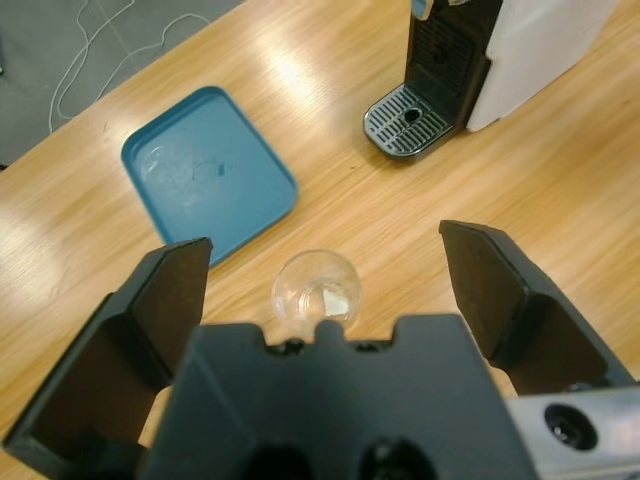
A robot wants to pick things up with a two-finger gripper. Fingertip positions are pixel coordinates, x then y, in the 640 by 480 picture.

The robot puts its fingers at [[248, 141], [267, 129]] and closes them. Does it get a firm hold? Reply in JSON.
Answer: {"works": true}

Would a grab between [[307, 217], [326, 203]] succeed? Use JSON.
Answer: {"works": false, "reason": "misses"}

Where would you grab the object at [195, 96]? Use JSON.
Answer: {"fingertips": [[250, 142], [267, 130]]}

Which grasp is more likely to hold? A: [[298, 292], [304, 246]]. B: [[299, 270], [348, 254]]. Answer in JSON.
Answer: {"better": "A", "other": "finger_hits_object"}

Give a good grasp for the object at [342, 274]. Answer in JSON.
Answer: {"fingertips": [[322, 237], [325, 287]]}

